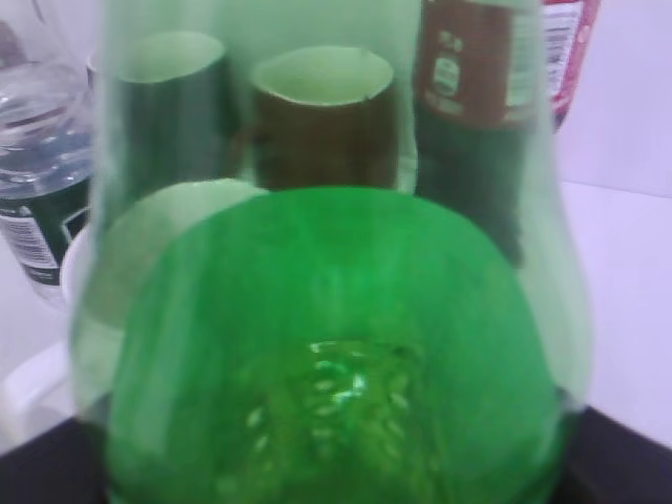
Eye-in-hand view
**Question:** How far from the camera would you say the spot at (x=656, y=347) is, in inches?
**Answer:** 11.0 inches.

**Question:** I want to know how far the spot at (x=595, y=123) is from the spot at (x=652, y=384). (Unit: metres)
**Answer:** 0.181 metres.

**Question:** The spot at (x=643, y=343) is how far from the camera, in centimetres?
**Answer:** 28.0 centimetres.

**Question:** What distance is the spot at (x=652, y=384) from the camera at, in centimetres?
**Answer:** 26.1 centimetres.

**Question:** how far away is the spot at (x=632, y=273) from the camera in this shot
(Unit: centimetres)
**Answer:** 31.9 centimetres.

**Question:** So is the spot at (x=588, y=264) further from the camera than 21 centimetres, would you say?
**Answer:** Yep.

